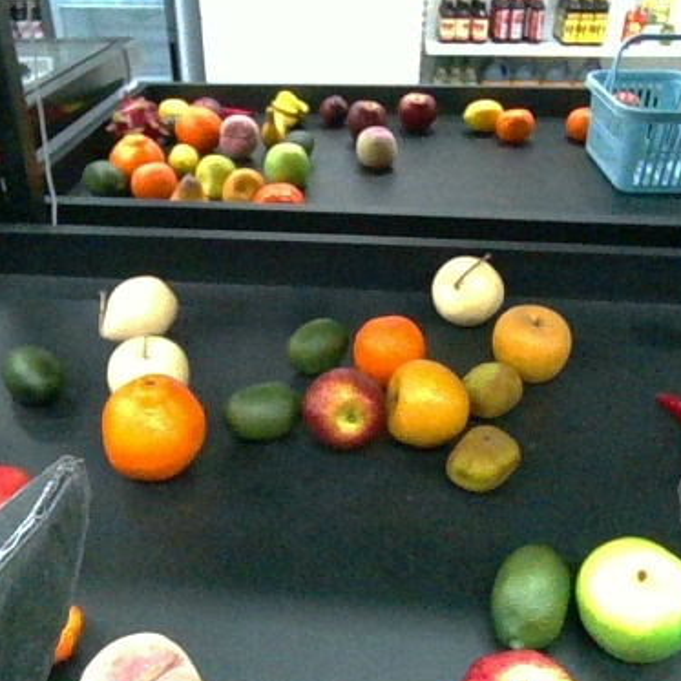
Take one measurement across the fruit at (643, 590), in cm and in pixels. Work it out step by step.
Real size ≈ 8.5 cm
Endpoints: (601, 647), (671, 554)
Size in pixels = sqrt((671 - 601)^2 + (647 - 554)^2) = 116 px
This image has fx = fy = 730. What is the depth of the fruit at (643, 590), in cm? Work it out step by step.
Distance = focal length * real size / size in pixels = 730 * 8.5 / 116 = 53.5 cm
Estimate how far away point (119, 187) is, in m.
1.26
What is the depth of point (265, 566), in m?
0.60
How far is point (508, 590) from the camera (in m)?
0.53
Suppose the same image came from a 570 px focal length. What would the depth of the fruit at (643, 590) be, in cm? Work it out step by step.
Distance = focal length * real size / size in pixels = 570 * 8.5 / 116 = 41.8 cm
